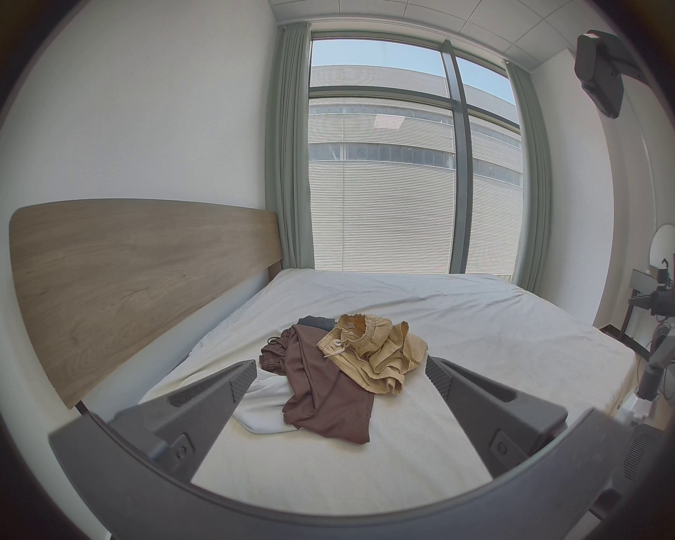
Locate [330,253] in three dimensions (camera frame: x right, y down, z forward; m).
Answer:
(-0.058, -0.150, 1.618)

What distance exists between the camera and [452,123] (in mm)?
1280

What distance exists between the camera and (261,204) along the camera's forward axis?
128.9 centimetres

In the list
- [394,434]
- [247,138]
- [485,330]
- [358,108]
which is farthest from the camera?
[358,108]

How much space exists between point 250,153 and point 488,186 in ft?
6.643

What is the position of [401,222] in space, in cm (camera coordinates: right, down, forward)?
(57.5, -42.5, 154.5)

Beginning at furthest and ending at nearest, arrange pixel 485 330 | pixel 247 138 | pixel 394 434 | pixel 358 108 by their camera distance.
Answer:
pixel 358 108, pixel 247 138, pixel 485 330, pixel 394 434

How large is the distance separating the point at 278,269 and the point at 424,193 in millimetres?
1438

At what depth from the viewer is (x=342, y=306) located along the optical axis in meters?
0.849

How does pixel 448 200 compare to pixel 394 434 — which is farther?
pixel 448 200

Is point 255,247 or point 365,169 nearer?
point 255,247

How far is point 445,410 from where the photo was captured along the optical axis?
321 mm

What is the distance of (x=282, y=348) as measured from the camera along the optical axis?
488 mm

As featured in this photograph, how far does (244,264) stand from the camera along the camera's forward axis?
0.925m

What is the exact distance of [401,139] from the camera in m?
1.357

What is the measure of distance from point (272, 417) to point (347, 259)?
4.629 feet

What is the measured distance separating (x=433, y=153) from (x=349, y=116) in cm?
82.3

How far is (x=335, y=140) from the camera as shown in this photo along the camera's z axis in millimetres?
1384

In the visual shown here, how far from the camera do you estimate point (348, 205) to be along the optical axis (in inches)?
59.82

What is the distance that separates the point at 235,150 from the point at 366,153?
1.057 m

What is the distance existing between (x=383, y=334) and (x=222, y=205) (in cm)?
85.7

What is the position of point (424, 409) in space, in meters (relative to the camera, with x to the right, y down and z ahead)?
(0.202, 0.321, 0.333)

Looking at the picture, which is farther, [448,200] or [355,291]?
[448,200]
